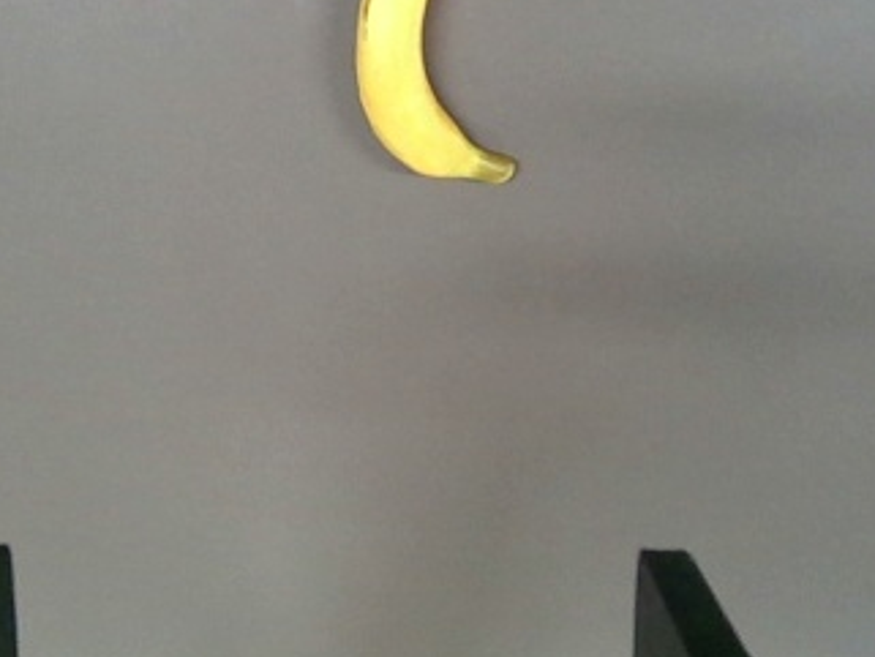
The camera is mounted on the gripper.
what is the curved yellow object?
the curved yellow object is a banana.
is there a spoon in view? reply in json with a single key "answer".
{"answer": "no"}
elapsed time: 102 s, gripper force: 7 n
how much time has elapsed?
102 s have elapsed.
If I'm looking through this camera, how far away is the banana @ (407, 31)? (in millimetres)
around 572 mm
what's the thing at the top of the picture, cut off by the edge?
it's a banana.
